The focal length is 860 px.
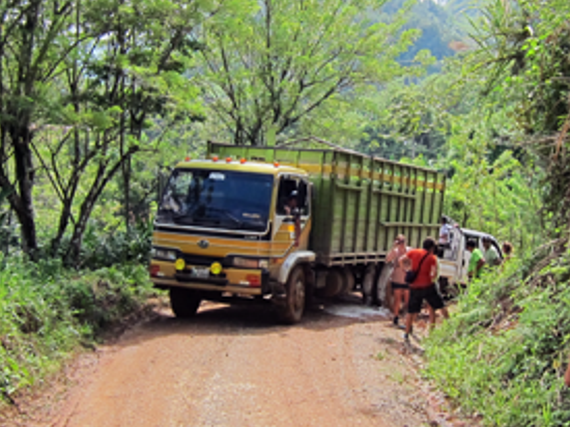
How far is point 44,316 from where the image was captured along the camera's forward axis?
10.5 meters

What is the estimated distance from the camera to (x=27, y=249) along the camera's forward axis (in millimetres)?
14710

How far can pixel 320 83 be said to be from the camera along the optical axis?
2490 cm

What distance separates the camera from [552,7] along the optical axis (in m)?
10.7

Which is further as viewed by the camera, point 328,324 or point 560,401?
point 328,324

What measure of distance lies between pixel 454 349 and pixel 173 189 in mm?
5815

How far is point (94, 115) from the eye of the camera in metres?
13.6

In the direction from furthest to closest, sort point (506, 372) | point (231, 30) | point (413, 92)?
point (413, 92) > point (231, 30) > point (506, 372)

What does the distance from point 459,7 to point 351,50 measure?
42.7ft

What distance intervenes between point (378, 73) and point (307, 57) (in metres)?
2.49

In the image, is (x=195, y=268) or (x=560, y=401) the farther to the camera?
(x=195, y=268)

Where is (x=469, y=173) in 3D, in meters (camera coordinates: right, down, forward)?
(6.27, -1.37, 28.74)

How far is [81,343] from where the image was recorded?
11240mm

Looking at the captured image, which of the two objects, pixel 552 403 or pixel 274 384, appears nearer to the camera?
pixel 552 403

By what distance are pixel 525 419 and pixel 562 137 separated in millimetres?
3287

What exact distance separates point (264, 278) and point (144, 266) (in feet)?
19.2

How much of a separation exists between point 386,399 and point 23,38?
8.57 m

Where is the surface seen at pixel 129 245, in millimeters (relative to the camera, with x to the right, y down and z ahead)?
(-3531, 734, 20053)

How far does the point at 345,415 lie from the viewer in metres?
7.99

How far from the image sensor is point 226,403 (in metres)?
8.26

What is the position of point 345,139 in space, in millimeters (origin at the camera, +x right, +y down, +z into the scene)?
(1926, -2333, 27161)

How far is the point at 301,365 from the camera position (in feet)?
34.0

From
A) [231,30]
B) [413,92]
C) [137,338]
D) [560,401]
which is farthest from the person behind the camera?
[413,92]
